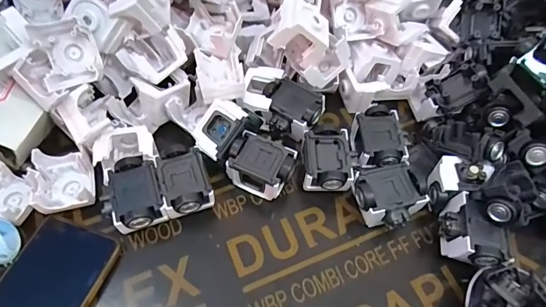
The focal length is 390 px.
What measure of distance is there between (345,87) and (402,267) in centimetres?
20.0

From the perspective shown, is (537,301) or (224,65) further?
(224,65)

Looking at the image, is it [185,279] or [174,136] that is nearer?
[185,279]

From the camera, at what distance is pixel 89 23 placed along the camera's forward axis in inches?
14.09

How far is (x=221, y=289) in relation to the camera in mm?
336

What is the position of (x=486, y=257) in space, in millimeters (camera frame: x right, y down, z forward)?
(176, 85, 318)

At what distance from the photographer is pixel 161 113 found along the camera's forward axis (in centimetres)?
39.8

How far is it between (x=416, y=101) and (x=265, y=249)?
9.74 inches

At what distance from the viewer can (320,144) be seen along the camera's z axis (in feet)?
1.238

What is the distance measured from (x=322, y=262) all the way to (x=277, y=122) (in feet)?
0.475

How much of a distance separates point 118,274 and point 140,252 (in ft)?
0.081

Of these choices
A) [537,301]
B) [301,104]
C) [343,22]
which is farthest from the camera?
[343,22]

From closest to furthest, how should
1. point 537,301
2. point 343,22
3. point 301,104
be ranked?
point 537,301
point 301,104
point 343,22

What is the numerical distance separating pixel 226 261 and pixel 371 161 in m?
0.165

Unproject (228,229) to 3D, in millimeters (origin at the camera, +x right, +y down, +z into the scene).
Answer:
(-42, 72, 366)

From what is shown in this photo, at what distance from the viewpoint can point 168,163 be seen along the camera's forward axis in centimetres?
35.5

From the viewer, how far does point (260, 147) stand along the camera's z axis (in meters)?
0.368

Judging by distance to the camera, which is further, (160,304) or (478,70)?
(478,70)

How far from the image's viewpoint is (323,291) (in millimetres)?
340

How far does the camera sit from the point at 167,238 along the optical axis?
35.9 centimetres

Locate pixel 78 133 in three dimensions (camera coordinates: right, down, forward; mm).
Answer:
(-177, -18, 352)

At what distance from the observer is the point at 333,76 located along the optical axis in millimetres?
423

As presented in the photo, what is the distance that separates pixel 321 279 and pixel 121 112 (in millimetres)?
263
